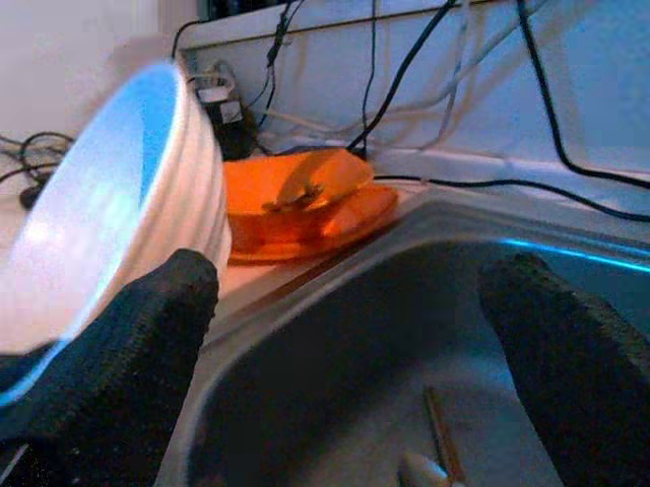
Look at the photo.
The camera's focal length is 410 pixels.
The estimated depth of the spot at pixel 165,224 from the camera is 13.3 centimeters.
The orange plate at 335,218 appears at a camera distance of 42.1 centimeters.
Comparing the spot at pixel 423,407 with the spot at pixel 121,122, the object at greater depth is the spot at pixel 423,407.
